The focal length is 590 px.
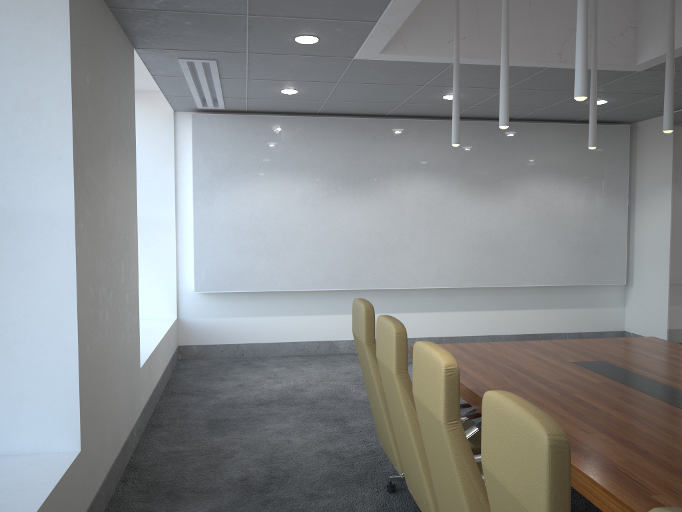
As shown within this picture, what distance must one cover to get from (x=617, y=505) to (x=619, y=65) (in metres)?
4.90

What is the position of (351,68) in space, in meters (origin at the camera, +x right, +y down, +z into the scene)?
(0.11, -1.90, 5.98)

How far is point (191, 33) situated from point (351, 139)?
12.6 ft

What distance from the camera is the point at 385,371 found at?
334 cm

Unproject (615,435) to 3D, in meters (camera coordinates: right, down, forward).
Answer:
(1.35, 0.88, 2.90)

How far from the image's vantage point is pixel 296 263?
8.42m

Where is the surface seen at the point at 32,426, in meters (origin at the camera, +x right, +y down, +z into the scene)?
(-1.78, 0.99, 3.42)

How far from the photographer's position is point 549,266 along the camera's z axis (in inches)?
356

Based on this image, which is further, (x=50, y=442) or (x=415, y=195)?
(x=415, y=195)

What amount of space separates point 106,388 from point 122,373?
0.54 metres

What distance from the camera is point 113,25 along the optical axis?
4.46 meters

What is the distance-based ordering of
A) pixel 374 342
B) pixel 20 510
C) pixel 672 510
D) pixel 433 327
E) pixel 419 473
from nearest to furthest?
1. pixel 672 510
2. pixel 20 510
3. pixel 419 473
4. pixel 374 342
5. pixel 433 327

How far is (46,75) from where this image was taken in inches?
131

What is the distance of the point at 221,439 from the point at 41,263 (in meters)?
2.59

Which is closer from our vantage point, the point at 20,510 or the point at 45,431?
the point at 20,510

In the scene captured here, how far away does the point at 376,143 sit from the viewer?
851 centimetres

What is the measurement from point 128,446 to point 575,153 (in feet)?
24.4

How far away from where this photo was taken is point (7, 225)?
3341 millimetres

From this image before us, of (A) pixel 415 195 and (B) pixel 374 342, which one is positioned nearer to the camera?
(B) pixel 374 342

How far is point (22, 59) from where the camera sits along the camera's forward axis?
331 cm

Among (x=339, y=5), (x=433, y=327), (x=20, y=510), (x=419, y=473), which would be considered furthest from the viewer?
(x=433, y=327)

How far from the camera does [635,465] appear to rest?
2.53 m

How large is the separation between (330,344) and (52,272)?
18.7 feet
